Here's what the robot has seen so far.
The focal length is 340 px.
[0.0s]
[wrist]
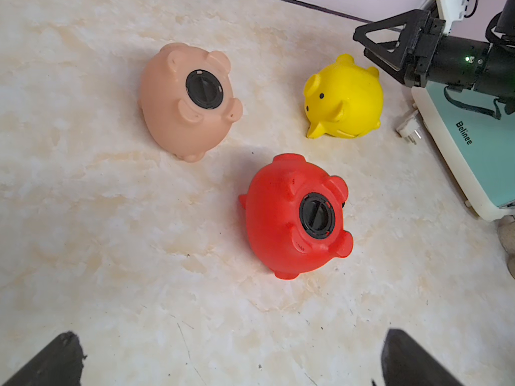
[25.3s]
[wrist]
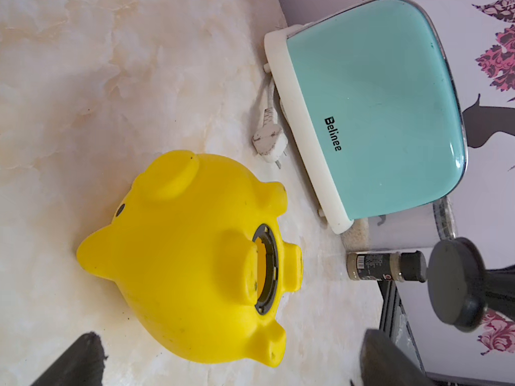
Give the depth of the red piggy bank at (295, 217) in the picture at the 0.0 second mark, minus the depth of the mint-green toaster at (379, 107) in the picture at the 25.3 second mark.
-8.7 cm
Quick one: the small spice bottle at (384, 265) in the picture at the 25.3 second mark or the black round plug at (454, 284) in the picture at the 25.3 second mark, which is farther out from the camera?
the small spice bottle
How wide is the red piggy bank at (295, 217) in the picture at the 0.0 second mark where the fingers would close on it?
11.5 cm
